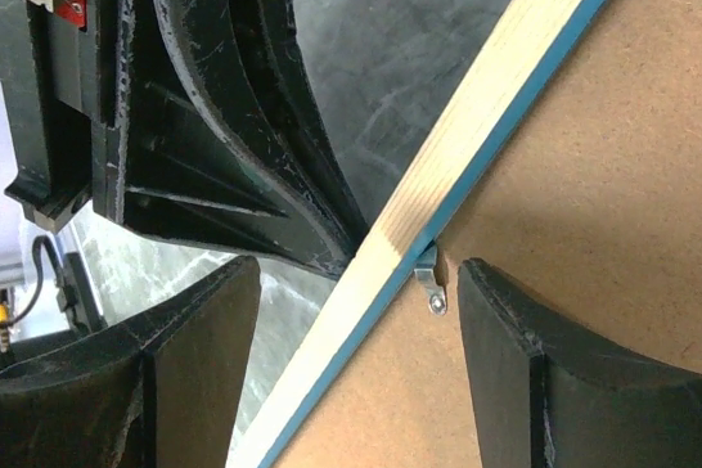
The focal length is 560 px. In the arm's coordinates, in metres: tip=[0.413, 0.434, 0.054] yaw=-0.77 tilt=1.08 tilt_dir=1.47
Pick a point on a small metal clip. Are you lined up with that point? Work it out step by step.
Small metal clip: pixel (424, 265)
Going straight down, the gripper lands at: (413, 259)
Offset right in the image ~ 0.004 m
Offset up in the image ~ -0.001 m
Image right, in the arm's axes = (cos(yaw), sin(yaw)) = (cos(-0.77), sin(-0.77)) = (0.718, -0.696)
Image up, in the arm's axes = (-sin(yaw), cos(yaw)) = (0.696, 0.718)
Move = offset right * image right + offset up * image up = 0.004 * (0.718, -0.696) + (-0.001) * (0.696, 0.718) = (0.002, -0.004) m
Goal = tip + move = (0.413, 0.434) + (0.002, -0.004) = (0.415, 0.430) m
Length of the move = sqrt(0.002**2 + (-0.004)**2) = 0.004 m
Lined up (within 0.02 m)? 0.004 < 0.02, so yes
